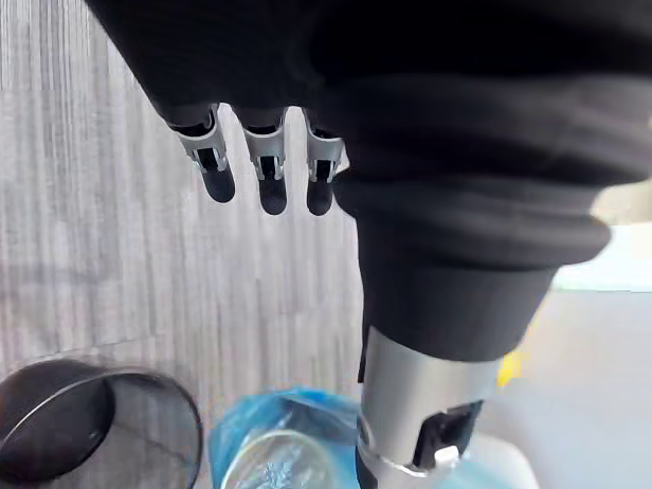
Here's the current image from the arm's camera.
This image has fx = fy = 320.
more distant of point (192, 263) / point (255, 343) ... point (255, 343)
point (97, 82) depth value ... 496 mm
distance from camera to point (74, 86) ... 476 mm
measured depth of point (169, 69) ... 74 mm
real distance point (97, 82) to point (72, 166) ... 137 mm
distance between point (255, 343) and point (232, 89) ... 663 mm
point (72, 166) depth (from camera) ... 470 mm
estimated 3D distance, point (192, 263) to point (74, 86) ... 308 mm
